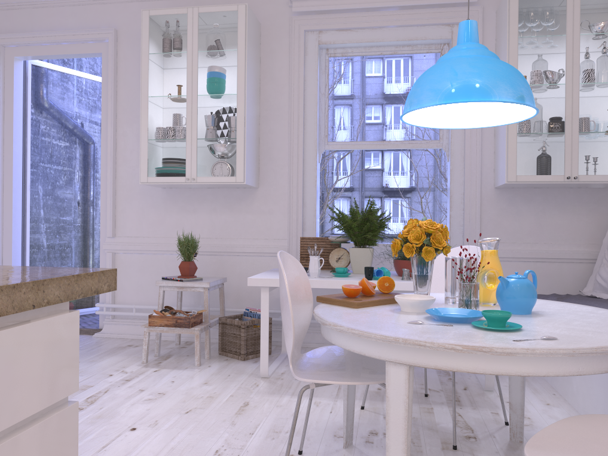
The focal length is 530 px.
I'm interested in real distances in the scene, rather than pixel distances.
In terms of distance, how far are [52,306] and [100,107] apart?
198 inches

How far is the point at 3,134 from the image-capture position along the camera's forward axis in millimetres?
4638

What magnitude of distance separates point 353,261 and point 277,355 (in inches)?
35.9

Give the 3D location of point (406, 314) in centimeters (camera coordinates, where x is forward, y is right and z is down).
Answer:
(185, 36, 30)

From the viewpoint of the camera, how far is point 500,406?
9.14 feet

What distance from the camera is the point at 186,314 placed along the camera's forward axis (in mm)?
3593

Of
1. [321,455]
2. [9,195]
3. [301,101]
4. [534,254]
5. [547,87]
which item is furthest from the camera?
[9,195]

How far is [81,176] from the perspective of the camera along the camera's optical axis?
5284 millimetres

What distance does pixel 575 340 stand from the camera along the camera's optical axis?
1.44 m

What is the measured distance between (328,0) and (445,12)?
88 centimetres

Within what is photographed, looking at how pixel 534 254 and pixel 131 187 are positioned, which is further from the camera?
pixel 131 187

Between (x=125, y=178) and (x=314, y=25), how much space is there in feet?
6.49

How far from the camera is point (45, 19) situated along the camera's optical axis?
4.53 metres

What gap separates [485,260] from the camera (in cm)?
207

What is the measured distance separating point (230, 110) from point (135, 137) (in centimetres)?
103

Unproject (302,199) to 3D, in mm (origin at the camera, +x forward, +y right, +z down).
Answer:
(4170, -14, -226)

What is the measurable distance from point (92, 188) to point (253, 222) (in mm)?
2124

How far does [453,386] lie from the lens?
228 cm

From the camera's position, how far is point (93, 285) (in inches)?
39.4

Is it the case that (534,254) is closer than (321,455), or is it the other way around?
(321,455)

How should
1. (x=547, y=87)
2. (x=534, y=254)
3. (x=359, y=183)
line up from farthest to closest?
(x=359, y=183) → (x=534, y=254) → (x=547, y=87)

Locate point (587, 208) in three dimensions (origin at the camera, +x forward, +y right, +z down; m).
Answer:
(3.83, 2.05, -0.14)

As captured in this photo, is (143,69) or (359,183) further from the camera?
(359,183)
